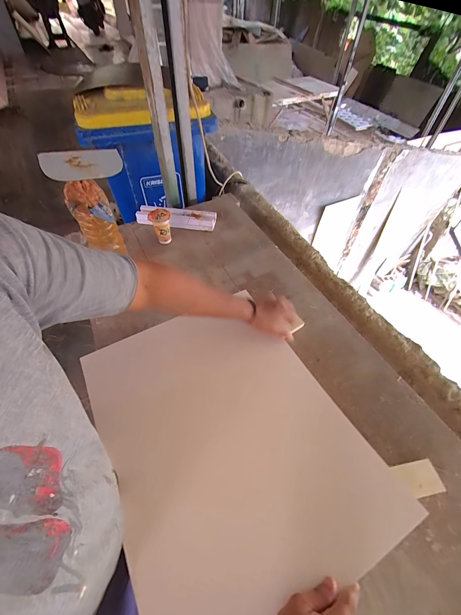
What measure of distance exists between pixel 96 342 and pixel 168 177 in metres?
0.626

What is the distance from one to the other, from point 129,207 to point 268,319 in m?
1.161

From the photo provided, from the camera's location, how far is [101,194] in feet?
1.851

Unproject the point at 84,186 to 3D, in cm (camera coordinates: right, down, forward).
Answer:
(-29.9, -24.8, 53.1)

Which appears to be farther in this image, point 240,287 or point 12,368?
point 240,287

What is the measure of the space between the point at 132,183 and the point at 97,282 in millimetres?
1148

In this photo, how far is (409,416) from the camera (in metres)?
0.538

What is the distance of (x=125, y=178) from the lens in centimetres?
124.4

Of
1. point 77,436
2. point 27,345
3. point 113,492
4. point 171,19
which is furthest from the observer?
point 171,19

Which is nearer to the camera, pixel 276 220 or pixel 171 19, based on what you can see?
pixel 171 19

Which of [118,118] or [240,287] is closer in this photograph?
[240,287]

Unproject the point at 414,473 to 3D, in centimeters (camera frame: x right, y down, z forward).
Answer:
(33.0, 29.6, 46.2)

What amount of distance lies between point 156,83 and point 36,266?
2.484 ft

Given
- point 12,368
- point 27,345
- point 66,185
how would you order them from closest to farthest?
1. point 12,368
2. point 27,345
3. point 66,185

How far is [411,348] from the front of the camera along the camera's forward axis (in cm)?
90.5

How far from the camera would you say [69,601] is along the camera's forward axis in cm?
21.8

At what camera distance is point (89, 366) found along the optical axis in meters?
0.549

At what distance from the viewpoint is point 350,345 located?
62.8cm

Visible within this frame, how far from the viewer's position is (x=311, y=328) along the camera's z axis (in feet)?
2.207

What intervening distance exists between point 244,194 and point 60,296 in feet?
4.331

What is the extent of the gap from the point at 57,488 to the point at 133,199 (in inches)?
52.32

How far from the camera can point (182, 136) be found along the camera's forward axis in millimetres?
853

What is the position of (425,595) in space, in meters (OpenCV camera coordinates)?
(0.294, 0.434, 0.388)
